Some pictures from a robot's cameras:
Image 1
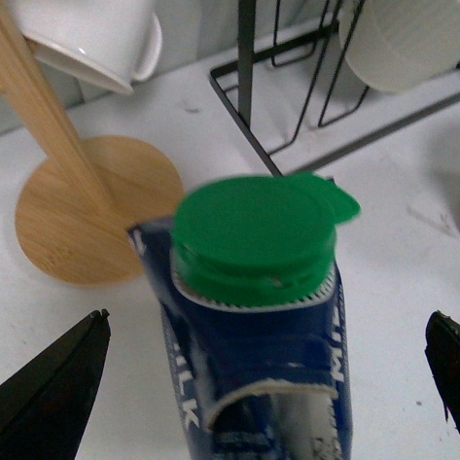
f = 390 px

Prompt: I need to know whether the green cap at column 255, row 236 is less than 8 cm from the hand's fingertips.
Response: yes

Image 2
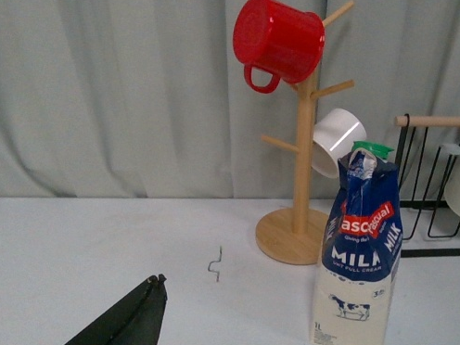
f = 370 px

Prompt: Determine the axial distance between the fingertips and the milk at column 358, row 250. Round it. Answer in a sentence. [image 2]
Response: The milk at column 358, row 250 lies ahead of the gripper tips, along the gripper axis, by 16 cm.

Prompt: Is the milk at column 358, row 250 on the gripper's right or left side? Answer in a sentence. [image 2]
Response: In the photo, the milk at column 358, row 250 is found to the right of the gripper.

